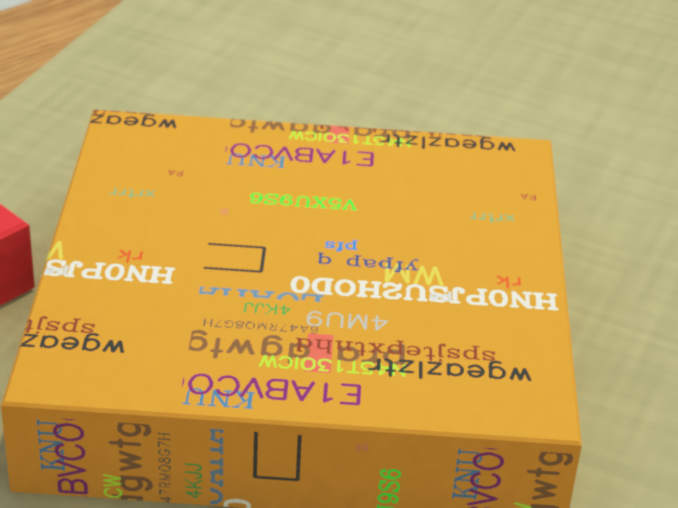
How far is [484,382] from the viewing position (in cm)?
41.4

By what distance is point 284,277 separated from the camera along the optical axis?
0.444 metres

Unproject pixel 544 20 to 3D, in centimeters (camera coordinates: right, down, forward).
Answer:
(8.1, -9.2, 63.0)

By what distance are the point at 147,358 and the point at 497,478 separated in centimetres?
9.5

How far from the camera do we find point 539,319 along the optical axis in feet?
1.427

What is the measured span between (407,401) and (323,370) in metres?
0.024

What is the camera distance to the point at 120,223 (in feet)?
1.508

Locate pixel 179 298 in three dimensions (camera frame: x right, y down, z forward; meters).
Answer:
(-0.043, 0.012, 0.435)

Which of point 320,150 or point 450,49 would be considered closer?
point 320,150

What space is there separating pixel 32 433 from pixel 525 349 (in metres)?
0.130

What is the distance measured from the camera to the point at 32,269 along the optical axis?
47.9cm

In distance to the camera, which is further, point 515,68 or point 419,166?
point 515,68

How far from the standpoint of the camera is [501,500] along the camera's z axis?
0.412 meters

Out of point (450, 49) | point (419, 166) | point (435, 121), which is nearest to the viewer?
point (419, 166)

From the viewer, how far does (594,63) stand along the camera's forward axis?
0.606 metres

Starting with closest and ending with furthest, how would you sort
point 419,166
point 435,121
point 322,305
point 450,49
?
point 322,305 < point 419,166 < point 435,121 < point 450,49

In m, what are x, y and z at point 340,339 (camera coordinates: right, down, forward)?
(0.000, 0.022, 0.425)

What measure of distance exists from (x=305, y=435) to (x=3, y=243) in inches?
4.71

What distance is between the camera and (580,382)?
46.4cm

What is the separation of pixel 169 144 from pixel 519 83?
0.157m

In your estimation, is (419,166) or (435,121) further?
(435,121)

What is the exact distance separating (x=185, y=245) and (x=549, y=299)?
103 millimetres

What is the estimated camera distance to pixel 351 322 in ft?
1.412
